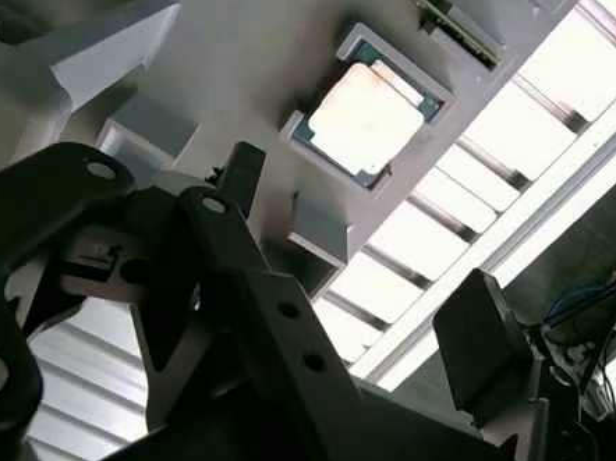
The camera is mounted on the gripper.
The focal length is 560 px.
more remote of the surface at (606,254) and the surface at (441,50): The surface at (606,254).
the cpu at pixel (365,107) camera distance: 25.5 cm.
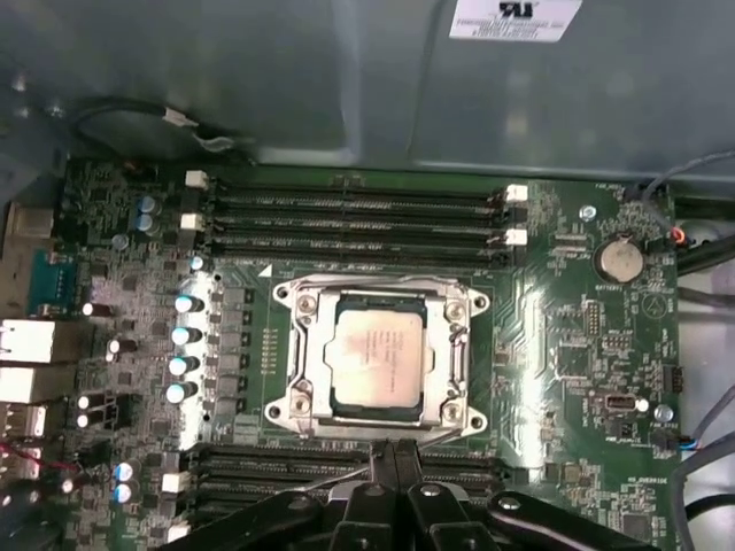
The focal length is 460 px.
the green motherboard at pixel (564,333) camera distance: 21.6 cm.
